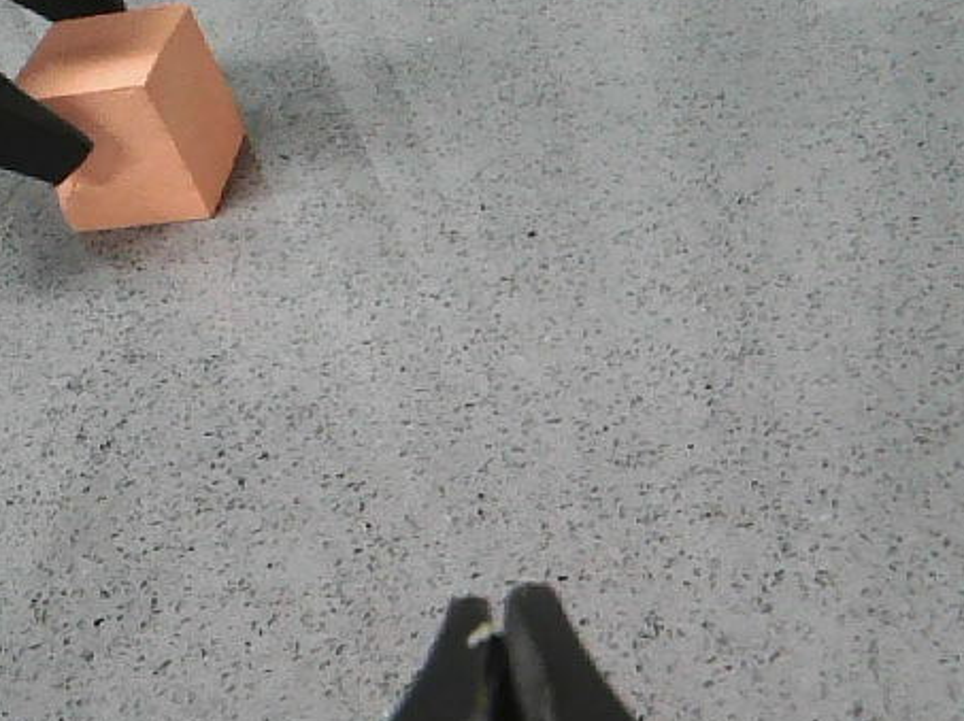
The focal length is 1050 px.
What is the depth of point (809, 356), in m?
0.31
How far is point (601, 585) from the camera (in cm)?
27.4
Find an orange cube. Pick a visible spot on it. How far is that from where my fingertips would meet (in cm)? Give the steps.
Where the fingertips would meet: at (524, 673), depth ≈ 11.7 cm
Orange cube: at (137, 79), depth ≈ 37.8 cm
Forward = object depth − fingertip depth = 37.8 − 11.7 = 26.1 cm
Right of the fingertips ≈ -13.2 cm
Down from the fingertips ≈ -14.2 cm
Distance = √(forward² + right² + down²) = √(26.1² + (-13.2)² + (-14.2)²) = 32.5 cm
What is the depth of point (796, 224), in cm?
35.4
